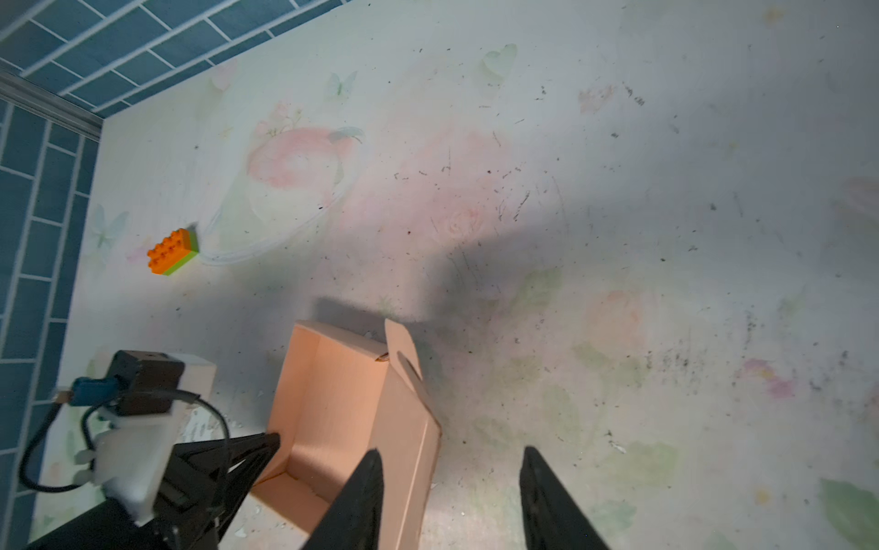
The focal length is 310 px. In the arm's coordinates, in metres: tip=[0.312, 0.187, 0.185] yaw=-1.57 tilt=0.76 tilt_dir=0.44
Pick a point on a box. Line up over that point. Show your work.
Box: pixel (352, 404)
Spot straight below the gripper: (524, 397)
Gap right in the picture ≈ -0.163 m
Gap up in the picture ≈ -0.010 m
Picture right, in the arm's axes = (cos(yaw), sin(yaw)) = (cos(-1.57), sin(-1.57)) = (0.001, -1.000)
Picture up, in the arm's axes = (-sin(yaw), cos(yaw)) = (1.000, 0.001)
Move = gap right × picture right + gap up × picture up = -0.163 × (0.001, -1.000) + (-0.010) × (1.000, 0.001) = (-0.010, 0.163) m
Target = tip + move = (0.312, 0.187) + (-0.010, 0.163) = (0.302, 0.350) m
Length of the move = √((-0.010)² + 0.163²) = 0.163 m
Lined up already (within 0.02 m)? 0.163 ≥ 0.02, so no
